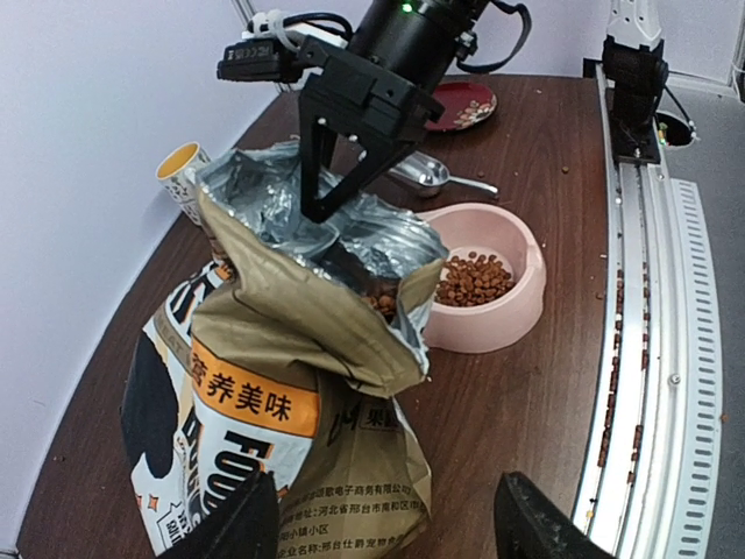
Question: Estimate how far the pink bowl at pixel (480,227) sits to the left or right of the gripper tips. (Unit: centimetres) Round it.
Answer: Right 10 centimeters

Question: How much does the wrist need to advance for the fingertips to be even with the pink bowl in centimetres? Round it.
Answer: 34 centimeters

